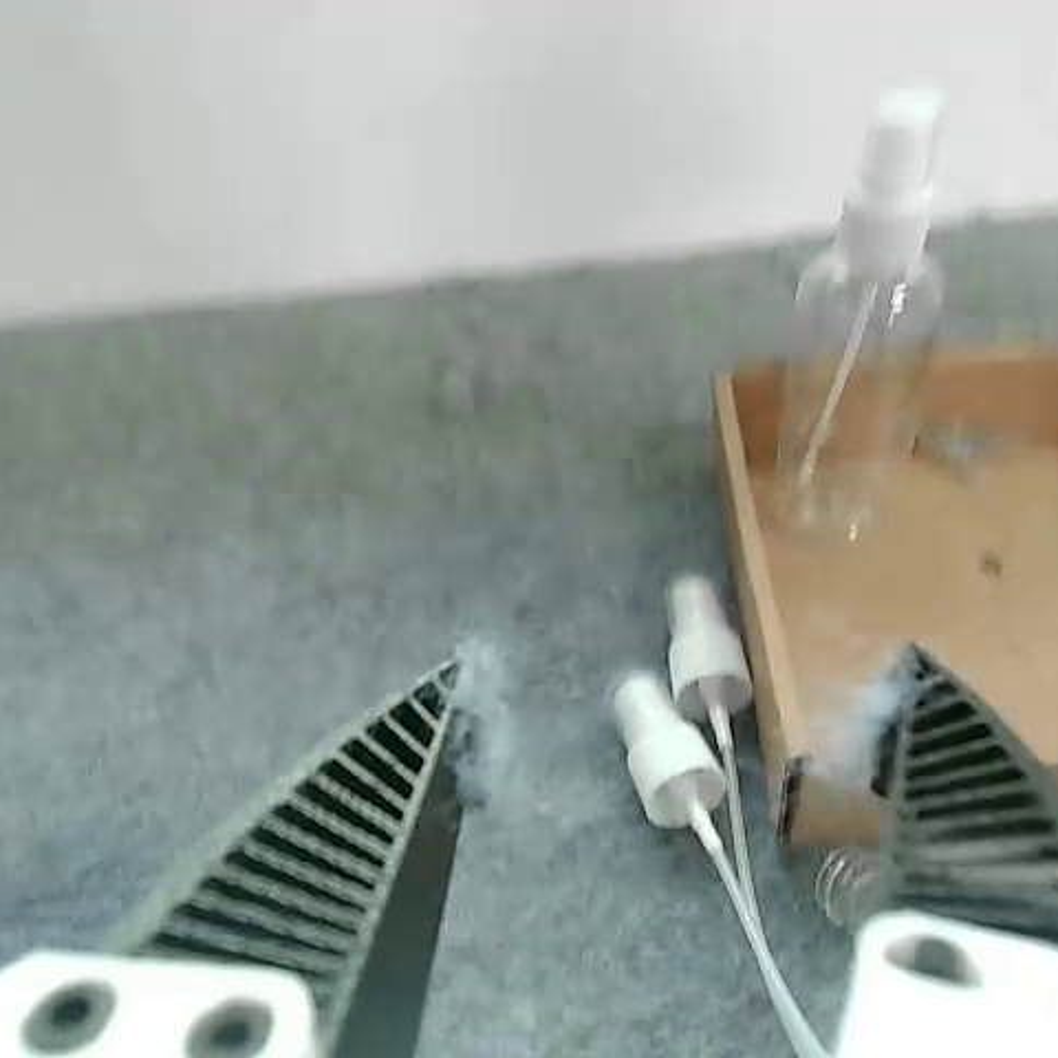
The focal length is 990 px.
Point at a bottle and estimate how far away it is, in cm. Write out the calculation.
Position in the image: (871, 292)
Opposite edges: (796, 296), (937, 323)
Size in the image = √((937 − 796)² + (323 − 296)²) = 144 px
True size ≈ 4.0 cm
Distance from the camera = focal length × true size / size in the image = 990 × 4.0 / 144 = 27.5 cm
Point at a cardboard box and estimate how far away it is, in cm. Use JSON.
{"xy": [1048, 571], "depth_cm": 31.3}
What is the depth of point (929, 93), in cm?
41.7
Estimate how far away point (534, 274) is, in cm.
46.0
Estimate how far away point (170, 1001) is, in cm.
7.4
